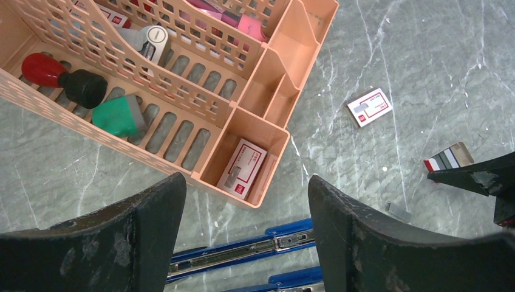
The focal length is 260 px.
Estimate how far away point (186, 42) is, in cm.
34.4
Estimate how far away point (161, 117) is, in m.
0.328
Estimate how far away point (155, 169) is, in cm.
31.7
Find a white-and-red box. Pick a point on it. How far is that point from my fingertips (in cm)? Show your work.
Where the fingertips would meet: at (246, 178), depth ≈ 14.9 cm
White-and-red box: at (245, 161), depth ≈ 32.5 cm
Forward = object depth − fingertip depth = 32.5 − 14.9 = 17.6 cm
Right of the fingertips ≈ -0.8 cm
Down from the fingertips ≈ 0.0 cm
Straight-line distance = √(forward² + right² + down²) = √(17.6² + (-0.8)² + 0.0²) = 17.6 cm
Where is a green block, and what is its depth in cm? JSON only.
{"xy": [116, 115], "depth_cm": 29.6}
